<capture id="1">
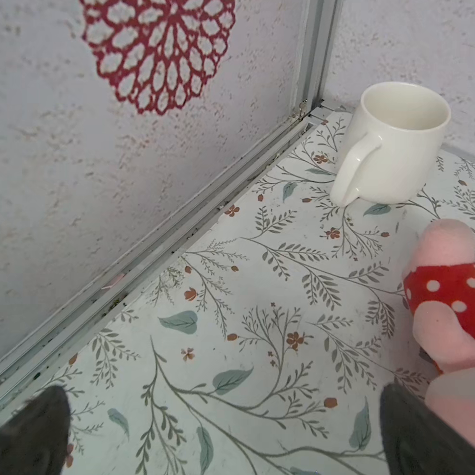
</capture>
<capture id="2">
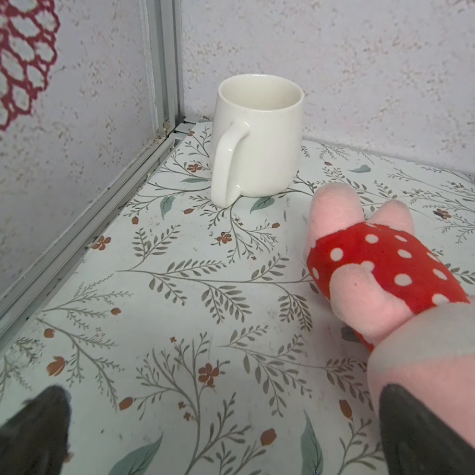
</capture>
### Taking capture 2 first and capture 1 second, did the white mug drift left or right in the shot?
right

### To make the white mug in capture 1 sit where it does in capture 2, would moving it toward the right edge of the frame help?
no

